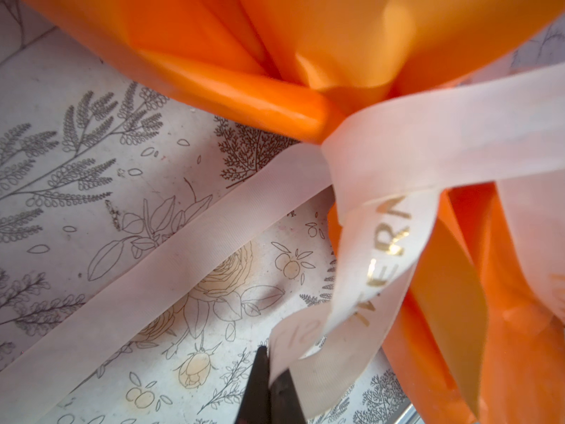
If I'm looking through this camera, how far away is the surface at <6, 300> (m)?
0.089 metres.
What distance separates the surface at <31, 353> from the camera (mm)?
93 millimetres.
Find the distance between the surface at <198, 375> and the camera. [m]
0.122 metres.
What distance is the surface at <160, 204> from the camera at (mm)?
109 millimetres.
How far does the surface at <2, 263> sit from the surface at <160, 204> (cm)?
6.2 centimetres.
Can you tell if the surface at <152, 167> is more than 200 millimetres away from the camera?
No.
